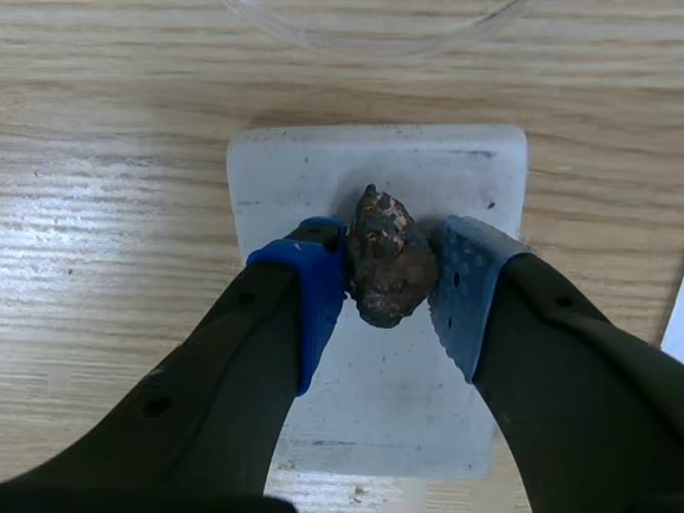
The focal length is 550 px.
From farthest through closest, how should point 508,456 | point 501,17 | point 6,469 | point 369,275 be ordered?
1. point 6,469
2. point 508,456
3. point 369,275
4. point 501,17

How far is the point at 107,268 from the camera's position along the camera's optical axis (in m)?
0.142

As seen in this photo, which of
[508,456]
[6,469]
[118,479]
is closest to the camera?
[118,479]

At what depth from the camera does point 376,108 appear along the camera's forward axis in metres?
0.114

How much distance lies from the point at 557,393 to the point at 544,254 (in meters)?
0.043

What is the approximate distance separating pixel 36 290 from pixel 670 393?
0.148 meters

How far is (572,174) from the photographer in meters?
0.117

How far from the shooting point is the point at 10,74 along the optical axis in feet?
0.386

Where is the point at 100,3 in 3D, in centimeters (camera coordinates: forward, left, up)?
(10.8, 4.9, 5.1)

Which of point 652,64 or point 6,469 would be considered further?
point 6,469

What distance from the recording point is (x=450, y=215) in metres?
0.117

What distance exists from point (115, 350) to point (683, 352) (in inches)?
6.01

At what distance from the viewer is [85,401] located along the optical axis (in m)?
0.169

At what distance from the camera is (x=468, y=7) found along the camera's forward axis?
102 millimetres

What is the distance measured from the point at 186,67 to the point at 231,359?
0.065 metres

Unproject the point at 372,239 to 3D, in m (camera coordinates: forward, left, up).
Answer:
(0.123, -0.007, 0.004)

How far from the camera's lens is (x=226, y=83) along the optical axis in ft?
0.375

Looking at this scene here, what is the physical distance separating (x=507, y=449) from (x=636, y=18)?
0.119 metres

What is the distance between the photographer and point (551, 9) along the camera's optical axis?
0.332 ft

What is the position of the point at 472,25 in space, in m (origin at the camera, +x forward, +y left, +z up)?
(0.104, -0.025, 0.045)

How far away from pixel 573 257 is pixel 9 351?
159 millimetres

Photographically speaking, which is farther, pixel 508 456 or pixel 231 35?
pixel 508 456
